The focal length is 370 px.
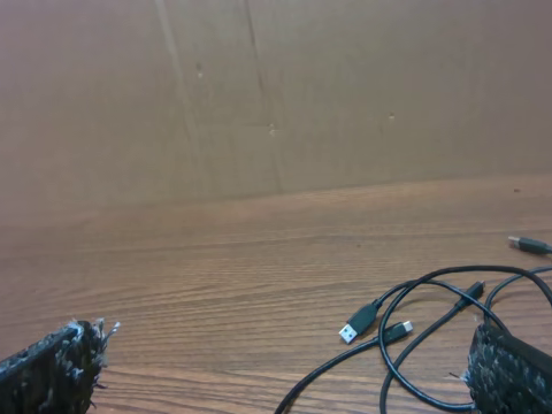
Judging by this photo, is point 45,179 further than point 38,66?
Yes

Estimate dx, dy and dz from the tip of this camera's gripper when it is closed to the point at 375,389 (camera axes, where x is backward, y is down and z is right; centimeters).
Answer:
(-18.8, 10.6, 7.3)

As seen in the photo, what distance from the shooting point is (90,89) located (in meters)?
0.655

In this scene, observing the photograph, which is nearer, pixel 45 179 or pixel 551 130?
pixel 551 130

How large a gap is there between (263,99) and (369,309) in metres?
0.383

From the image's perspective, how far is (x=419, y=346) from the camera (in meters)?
0.309

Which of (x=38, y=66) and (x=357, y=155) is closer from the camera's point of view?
(x=357, y=155)

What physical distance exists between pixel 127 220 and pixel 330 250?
40.5 centimetres

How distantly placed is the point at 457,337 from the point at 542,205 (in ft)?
0.877

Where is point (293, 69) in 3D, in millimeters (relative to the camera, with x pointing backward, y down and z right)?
(-565, -209, 28)

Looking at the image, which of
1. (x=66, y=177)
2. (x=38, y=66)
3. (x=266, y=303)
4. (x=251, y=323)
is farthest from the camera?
(x=66, y=177)

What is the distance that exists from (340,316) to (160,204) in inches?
18.76

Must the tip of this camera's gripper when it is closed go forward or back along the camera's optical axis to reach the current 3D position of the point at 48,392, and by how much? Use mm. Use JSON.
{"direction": "back", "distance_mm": 18}

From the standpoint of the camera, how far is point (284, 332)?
1.169 ft

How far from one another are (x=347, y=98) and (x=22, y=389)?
0.557 metres

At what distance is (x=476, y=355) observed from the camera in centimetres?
9.0

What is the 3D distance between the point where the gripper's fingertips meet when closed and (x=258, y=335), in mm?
281

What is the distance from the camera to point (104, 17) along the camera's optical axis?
59.8cm

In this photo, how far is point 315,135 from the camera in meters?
0.599

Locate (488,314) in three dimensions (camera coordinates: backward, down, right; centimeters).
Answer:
(-31.8, 9.4, 18.6)

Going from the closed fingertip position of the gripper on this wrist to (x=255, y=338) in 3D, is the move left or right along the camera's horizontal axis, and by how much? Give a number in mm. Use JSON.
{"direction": "left", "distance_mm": 22}

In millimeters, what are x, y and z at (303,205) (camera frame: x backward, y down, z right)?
(-600, -3, 44)

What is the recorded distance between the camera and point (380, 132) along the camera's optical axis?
574 millimetres

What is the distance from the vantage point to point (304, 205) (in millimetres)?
599

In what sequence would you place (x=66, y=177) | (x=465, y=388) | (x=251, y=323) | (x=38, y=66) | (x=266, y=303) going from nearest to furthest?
(x=465, y=388) → (x=251, y=323) → (x=266, y=303) → (x=38, y=66) → (x=66, y=177)

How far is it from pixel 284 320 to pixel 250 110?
1.184 feet

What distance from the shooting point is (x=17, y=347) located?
0.416 meters
